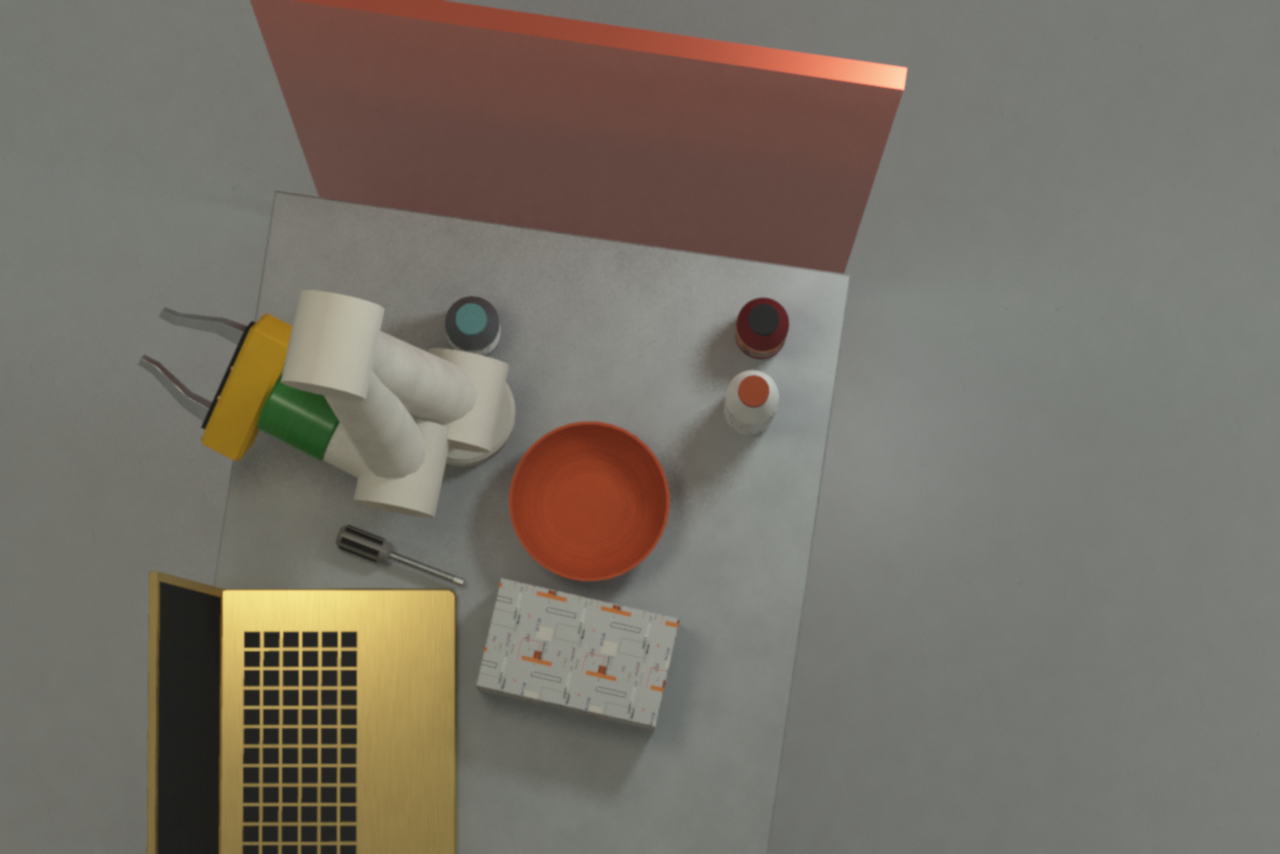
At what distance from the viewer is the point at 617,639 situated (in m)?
5.077

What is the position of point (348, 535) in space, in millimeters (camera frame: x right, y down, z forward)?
(-286, 107, 5129)

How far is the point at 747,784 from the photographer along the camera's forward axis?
5.128 metres

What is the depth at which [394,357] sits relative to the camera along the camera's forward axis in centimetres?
485.2

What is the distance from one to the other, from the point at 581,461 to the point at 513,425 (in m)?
0.077

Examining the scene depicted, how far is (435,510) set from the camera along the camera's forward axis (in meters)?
5.009

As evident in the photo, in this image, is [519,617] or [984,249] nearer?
[519,617]

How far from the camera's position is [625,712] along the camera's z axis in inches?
199.56

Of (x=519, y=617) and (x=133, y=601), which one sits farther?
(x=133, y=601)

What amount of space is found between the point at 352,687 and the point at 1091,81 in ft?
4.797

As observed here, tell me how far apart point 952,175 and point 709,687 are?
1173 millimetres

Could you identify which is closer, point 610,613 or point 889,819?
point 610,613

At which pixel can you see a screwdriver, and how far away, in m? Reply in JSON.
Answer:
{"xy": [383, 551], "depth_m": 5.127}

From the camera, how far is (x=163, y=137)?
6129 millimetres

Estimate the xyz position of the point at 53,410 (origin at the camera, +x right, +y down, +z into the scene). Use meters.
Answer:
(-0.684, -0.019, 6.092)

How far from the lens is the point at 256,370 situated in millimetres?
4989

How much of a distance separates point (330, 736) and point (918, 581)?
3.781ft

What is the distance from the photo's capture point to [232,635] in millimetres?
5129
